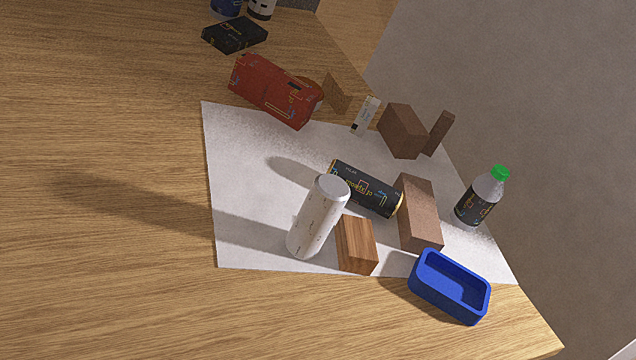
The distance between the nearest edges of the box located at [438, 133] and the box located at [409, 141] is 0.024 metres.
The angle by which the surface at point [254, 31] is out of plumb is 90°.
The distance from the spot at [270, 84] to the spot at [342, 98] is 0.173 metres.
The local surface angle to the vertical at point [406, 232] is 0°.
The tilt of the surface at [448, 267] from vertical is 1°.
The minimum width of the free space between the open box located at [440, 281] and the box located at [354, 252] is 0.065 metres.
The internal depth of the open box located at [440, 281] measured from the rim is 0.022 metres.
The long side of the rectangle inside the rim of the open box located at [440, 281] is 0.106 metres.
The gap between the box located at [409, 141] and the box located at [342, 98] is 0.070 metres.
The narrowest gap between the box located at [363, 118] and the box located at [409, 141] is 0.036 metres.
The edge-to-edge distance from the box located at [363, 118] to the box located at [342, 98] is 0.036 metres.
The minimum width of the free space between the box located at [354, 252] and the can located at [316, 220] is 0.033 metres.
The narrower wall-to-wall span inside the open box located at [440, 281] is 0.068 metres.
